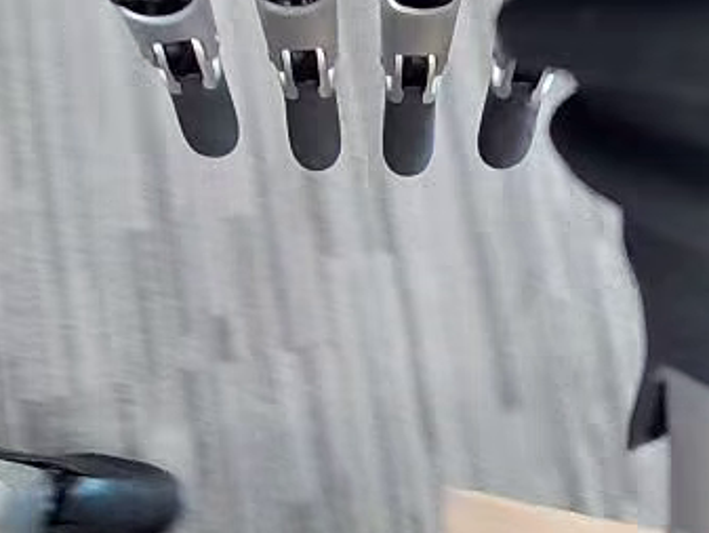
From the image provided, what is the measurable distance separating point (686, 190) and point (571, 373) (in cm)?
82.1

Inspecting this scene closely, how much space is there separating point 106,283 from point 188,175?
0.131 metres

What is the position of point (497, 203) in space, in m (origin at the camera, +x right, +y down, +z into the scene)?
(0.186, -0.082, 0.810)

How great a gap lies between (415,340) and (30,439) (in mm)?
387

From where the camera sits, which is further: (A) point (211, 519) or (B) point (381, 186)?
(B) point (381, 186)

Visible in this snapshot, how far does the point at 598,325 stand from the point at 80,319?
636mm

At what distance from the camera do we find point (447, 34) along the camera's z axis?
14.6 cm

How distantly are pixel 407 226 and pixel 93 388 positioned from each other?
370mm

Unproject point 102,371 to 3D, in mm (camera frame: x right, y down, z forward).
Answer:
(-224, 94, 585)

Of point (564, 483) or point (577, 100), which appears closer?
point (577, 100)

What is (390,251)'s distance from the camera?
2.390ft

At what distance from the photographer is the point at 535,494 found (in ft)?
2.486

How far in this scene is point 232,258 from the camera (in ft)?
2.133

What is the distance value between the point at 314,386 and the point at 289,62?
0.531 metres

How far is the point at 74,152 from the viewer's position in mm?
607

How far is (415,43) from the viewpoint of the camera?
14.7 centimetres

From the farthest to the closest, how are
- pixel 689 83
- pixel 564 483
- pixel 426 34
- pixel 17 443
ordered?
pixel 564 483 → pixel 17 443 → pixel 426 34 → pixel 689 83

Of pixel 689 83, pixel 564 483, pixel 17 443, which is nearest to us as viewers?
pixel 689 83

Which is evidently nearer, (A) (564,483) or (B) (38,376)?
(B) (38,376)

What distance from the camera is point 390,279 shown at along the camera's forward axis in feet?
2.370

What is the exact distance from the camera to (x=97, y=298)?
59.5 centimetres

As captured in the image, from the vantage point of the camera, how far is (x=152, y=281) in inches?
24.22

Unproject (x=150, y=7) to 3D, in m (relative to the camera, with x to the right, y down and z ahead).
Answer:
(-0.039, -0.051, 0.128)
